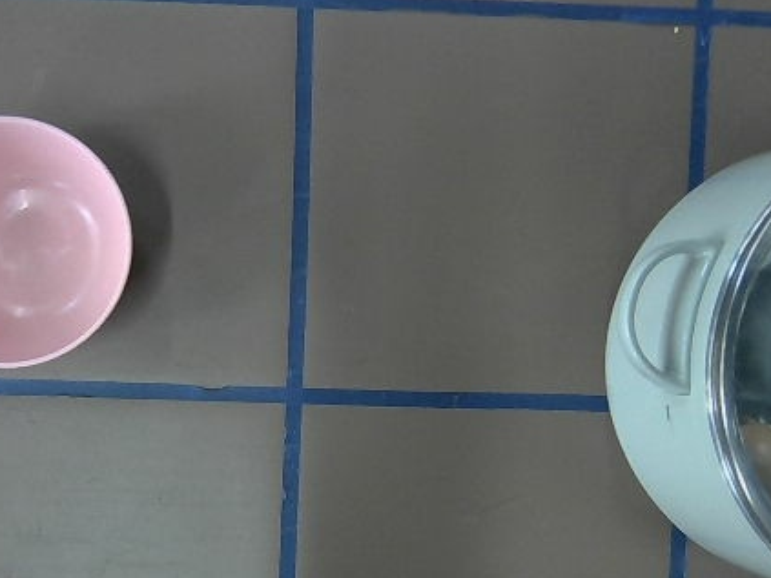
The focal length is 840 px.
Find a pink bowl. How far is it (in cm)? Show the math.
Pixel: (6, 237)
Opposite edges: (4, 117), (4, 367)
Size in pixels = 367 - 117 = 250 px
Actual size ~ 13.4 cm
Distance = focal length * actual size / size in pixels = 840 * 13.4 / 250 = 45.0 cm
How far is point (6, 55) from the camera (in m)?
0.504
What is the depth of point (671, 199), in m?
0.515
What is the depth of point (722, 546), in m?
0.440
